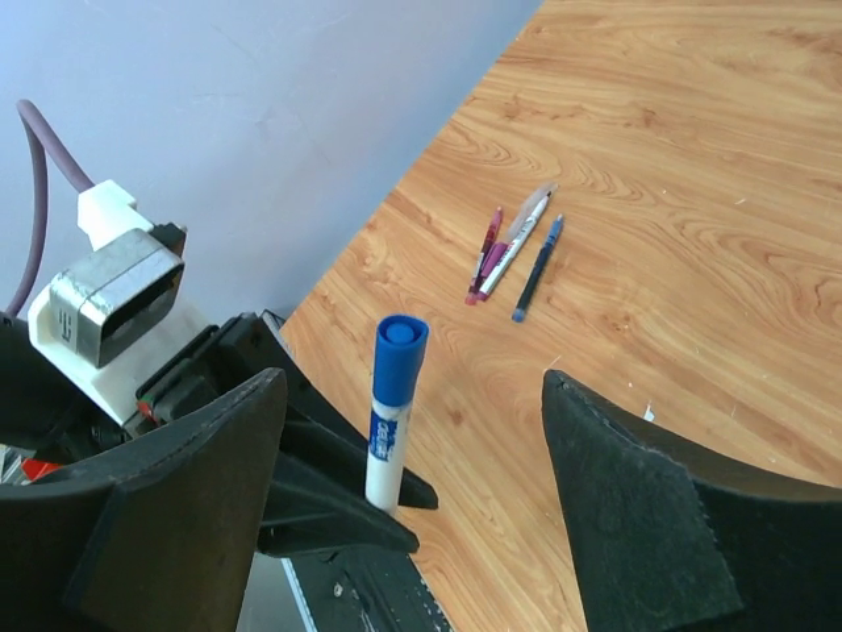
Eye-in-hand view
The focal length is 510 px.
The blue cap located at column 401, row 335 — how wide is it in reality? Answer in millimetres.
15
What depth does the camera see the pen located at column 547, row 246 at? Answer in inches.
19.8
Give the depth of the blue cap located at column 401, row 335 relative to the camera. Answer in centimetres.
16.1
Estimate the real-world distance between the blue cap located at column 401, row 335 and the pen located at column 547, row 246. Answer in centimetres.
37.4
